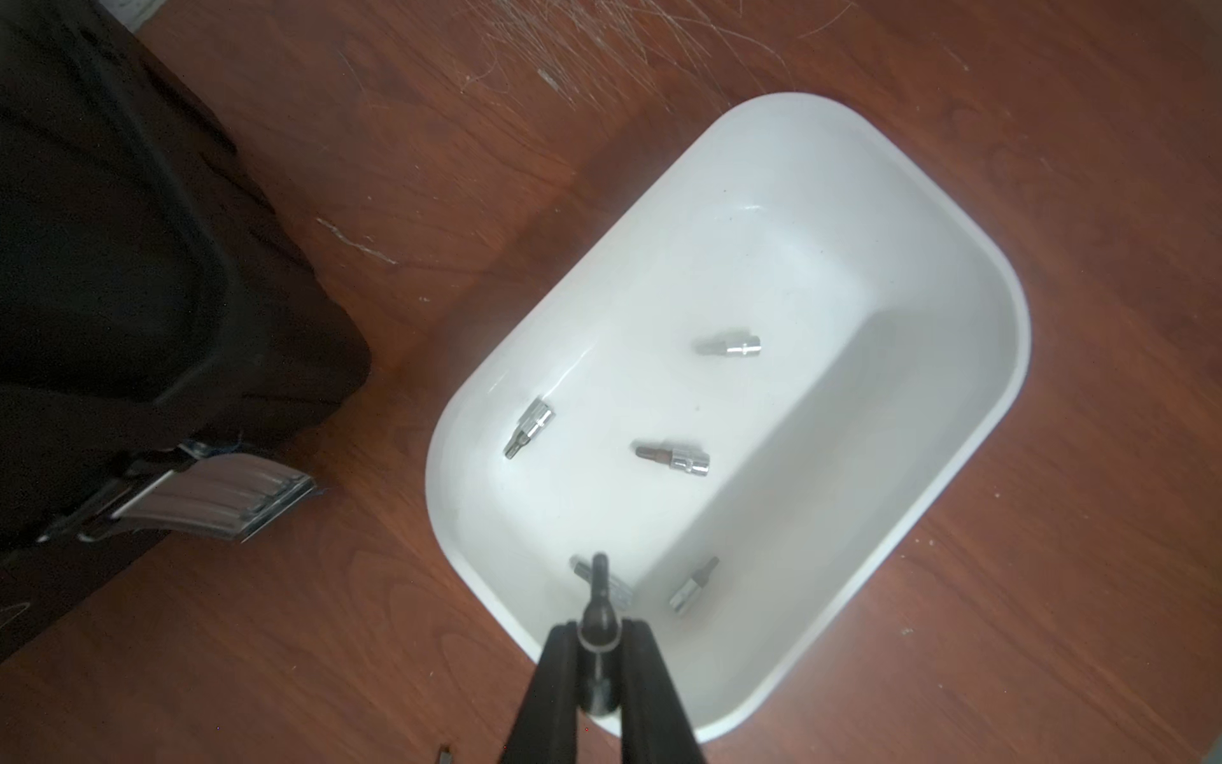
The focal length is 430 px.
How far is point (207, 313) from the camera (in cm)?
13.3
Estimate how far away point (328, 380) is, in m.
0.205
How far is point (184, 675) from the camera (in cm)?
23.1
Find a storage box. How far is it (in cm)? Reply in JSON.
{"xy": [825, 198], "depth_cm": 24.4}
